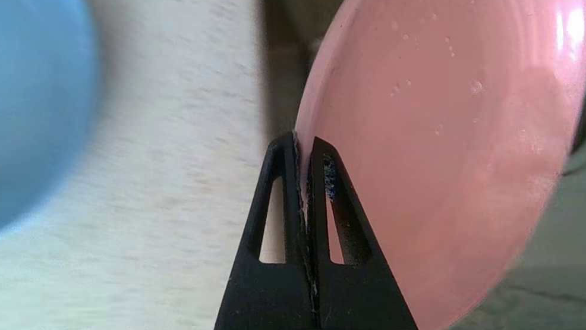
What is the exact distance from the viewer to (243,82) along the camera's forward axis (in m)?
0.226

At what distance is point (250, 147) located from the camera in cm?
22.4

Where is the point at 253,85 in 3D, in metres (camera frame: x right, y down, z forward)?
(-0.023, -0.046, 0.225)

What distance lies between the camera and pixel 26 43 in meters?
0.240

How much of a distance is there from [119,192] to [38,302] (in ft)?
0.303

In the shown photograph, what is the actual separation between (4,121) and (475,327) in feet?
1.508

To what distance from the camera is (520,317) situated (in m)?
0.408

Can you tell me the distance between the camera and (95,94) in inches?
9.11

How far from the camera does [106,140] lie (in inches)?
9.17

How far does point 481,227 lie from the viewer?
8.77 inches

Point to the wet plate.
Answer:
[443,123]

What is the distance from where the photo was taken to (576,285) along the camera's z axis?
40.2 cm

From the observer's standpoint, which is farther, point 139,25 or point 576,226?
point 576,226

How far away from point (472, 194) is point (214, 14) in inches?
7.15

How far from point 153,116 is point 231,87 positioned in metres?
0.052

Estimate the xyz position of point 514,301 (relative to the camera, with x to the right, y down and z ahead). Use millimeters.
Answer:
(223, 138, 409)

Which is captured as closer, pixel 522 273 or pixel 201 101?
pixel 201 101
